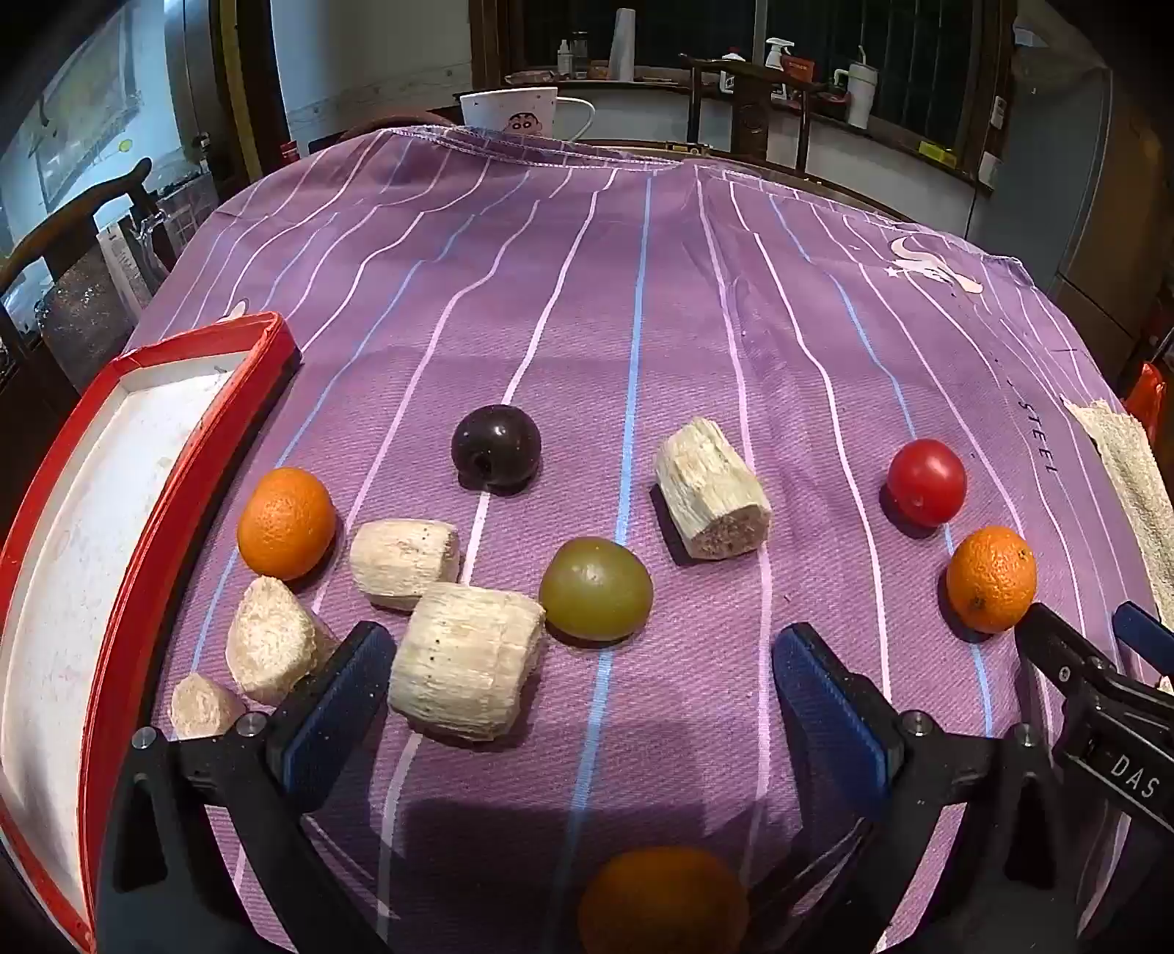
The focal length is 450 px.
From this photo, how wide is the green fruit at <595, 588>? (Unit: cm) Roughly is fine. about 3 cm
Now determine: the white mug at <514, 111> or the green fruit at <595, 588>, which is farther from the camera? the white mug
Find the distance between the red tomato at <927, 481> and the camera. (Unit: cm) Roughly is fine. about 12 cm
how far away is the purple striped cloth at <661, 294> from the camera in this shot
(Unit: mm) about 211 mm
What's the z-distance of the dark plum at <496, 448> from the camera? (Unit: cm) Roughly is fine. about 13 cm
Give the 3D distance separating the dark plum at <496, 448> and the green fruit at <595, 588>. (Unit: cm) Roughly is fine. about 5 cm
